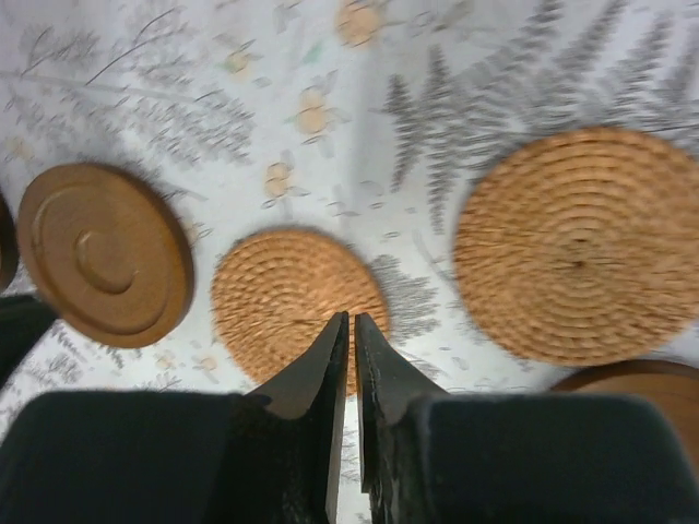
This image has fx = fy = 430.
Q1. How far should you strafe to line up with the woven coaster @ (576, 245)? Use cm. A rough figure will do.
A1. right 9

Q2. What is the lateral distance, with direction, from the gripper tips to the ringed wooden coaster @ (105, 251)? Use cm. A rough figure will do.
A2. left 14

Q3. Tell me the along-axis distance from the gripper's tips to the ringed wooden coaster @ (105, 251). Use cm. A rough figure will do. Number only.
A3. 8

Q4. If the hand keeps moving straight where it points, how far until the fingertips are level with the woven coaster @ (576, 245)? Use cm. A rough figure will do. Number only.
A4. 4

